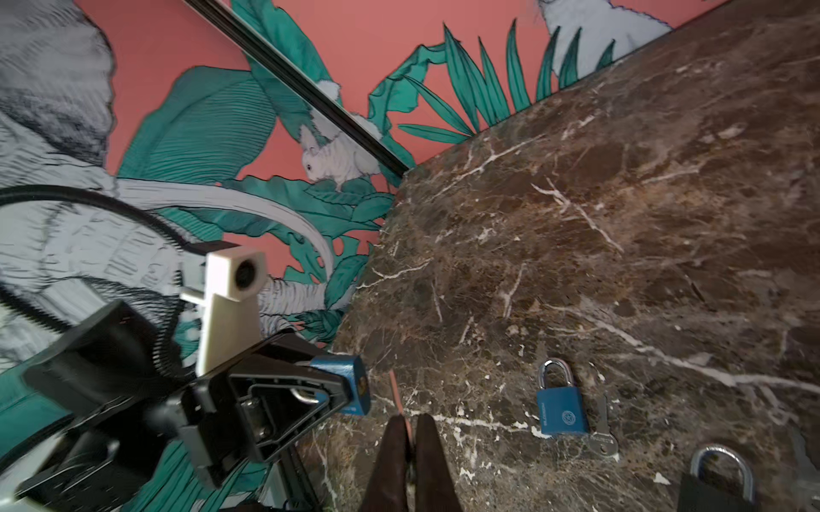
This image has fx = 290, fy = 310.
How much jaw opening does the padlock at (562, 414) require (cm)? The real width of the padlock at (562, 414) is roughly 3.6 cm.
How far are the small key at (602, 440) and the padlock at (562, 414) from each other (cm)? The distance from the small key at (602, 440) to the padlock at (562, 414) is 3.1 cm.
